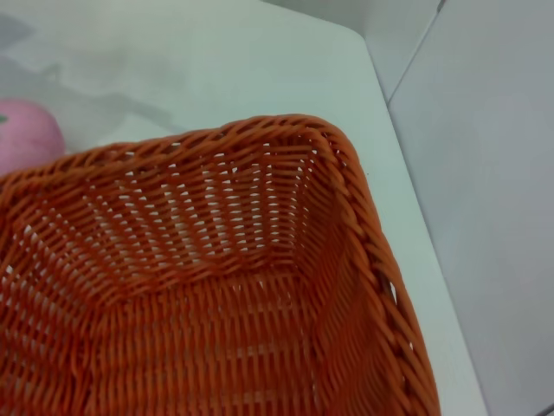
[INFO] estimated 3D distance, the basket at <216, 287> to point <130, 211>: 91 mm
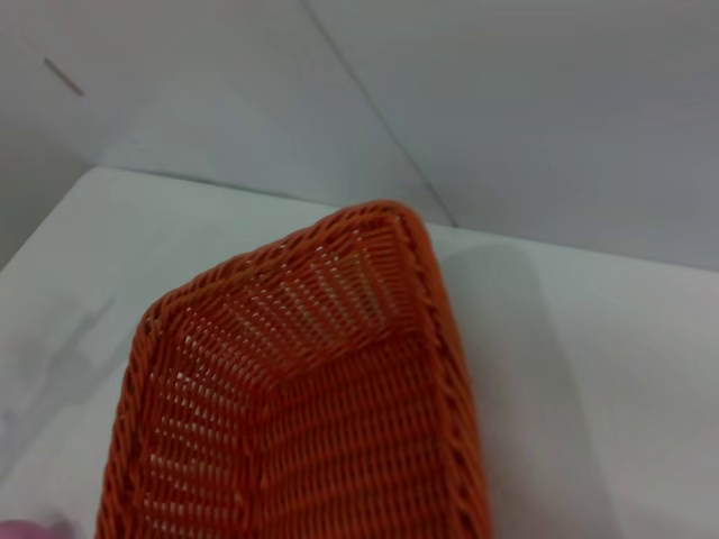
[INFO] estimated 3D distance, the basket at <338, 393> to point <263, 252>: 104 mm
